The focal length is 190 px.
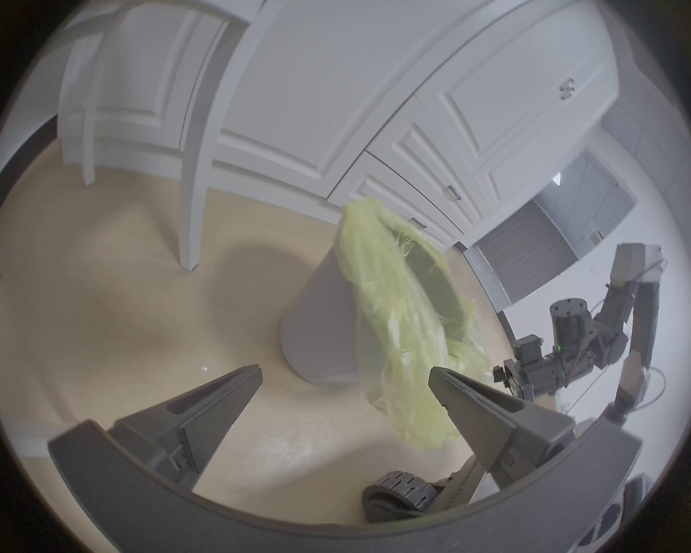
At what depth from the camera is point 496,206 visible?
2.398 feet

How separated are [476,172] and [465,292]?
108.8 centimetres

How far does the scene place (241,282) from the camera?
1.071ft

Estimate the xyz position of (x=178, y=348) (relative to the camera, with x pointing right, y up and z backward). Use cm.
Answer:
(-24.1, -10.3, -20.2)

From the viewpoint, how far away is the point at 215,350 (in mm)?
237

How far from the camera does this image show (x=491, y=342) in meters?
1.206

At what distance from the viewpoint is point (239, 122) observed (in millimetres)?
280

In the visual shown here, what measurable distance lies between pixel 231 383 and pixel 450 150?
678 millimetres

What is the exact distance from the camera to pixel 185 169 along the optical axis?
14.7 centimetres

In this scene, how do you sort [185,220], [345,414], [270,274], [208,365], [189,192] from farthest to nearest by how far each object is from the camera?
[270,274] → [345,414] → [208,365] → [185,220] → [189,192]

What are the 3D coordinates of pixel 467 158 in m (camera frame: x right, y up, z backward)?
(0.401, 0.392, -0.480)

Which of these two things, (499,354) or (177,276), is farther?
(499,354)

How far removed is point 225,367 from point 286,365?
101 millimetres

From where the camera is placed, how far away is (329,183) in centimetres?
48.2

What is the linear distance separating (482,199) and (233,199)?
3.082 ft

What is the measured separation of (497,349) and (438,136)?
5.474 feet

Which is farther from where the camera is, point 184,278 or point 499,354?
point 499,354

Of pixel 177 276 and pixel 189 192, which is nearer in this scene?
pixel 189 192

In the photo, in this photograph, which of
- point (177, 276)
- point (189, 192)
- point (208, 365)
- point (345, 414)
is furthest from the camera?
point (345, 414)

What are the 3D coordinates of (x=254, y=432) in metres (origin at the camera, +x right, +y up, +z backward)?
(-0.131, -0.223, -0.202)

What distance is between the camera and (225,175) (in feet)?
1.235

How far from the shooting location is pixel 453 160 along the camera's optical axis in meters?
0.478

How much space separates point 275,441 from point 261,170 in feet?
1.784
